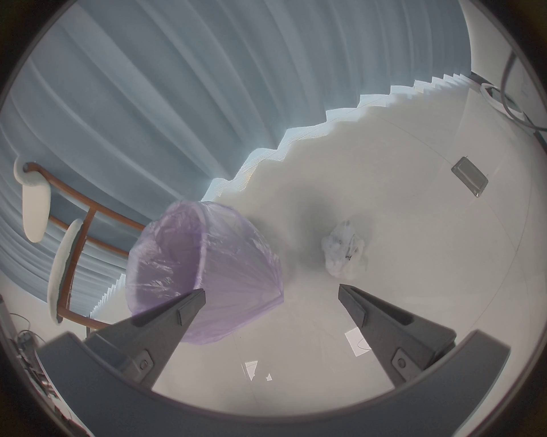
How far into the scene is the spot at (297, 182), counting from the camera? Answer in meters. 0.47
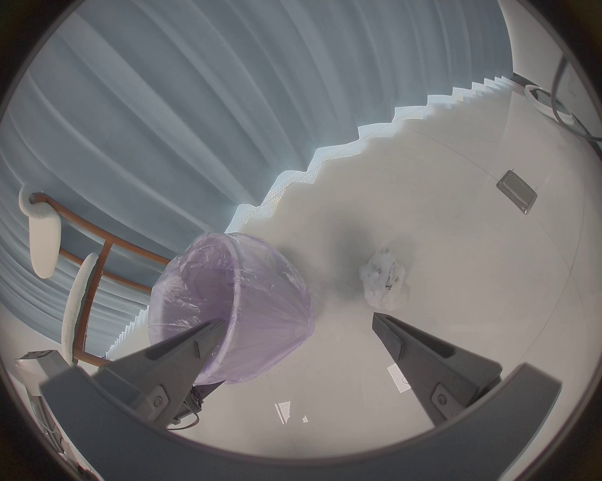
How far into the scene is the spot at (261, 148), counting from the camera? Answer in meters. 0.51
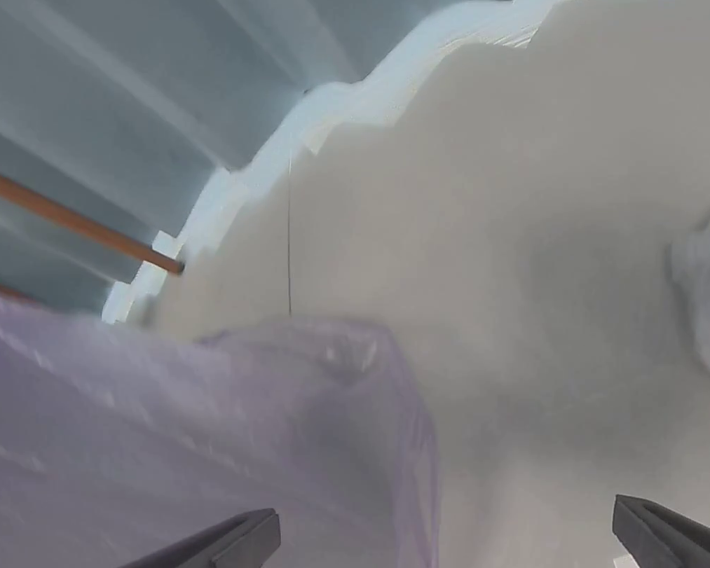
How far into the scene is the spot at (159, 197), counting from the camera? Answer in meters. 0.58
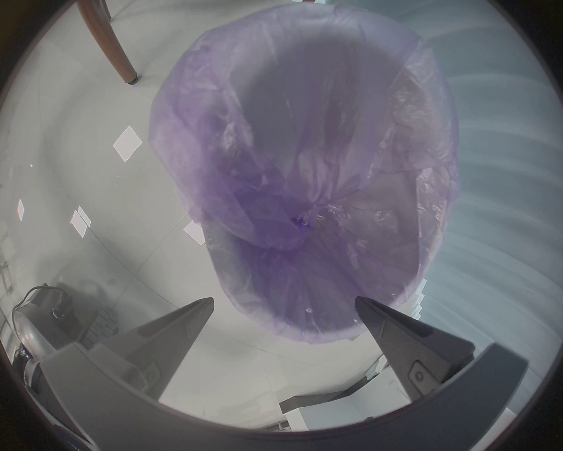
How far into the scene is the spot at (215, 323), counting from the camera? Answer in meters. 0.35
